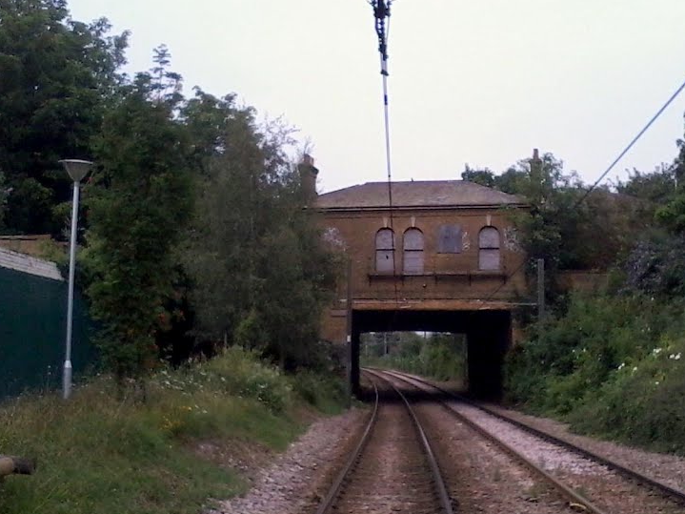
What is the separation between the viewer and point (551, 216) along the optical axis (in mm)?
45371

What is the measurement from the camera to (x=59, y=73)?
3943cm

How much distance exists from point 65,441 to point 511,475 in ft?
25.2

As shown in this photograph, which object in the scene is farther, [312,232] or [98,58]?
[98,58]

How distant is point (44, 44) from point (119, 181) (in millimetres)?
23940

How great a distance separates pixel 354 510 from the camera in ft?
45.2

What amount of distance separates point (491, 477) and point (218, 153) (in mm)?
22943

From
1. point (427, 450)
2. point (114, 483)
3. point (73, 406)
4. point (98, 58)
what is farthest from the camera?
point (98, 58)

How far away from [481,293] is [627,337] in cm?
1402

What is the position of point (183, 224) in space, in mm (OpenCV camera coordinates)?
(-2653, -543, 17592)

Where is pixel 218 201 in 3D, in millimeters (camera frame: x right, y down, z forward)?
(-3832, -1715, 32580)

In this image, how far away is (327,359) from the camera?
39249 millimetres

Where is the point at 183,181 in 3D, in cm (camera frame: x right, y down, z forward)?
(-260, -123, 1722)

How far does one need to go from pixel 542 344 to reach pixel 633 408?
15.0 meters

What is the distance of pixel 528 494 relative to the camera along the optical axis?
48.4 ft

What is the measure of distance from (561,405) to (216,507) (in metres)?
21.7

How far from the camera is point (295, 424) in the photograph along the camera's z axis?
26769 millimetres

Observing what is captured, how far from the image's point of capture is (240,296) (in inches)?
1261

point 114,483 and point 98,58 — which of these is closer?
point 114,483

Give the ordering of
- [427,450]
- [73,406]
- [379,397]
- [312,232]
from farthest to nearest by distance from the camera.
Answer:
[379,397]
[312,232]
[427,450]
[73,406]

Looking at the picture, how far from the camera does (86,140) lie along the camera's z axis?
3841cm

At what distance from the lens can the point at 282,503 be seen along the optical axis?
576 inches

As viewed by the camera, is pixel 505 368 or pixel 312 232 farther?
pixel 505 368
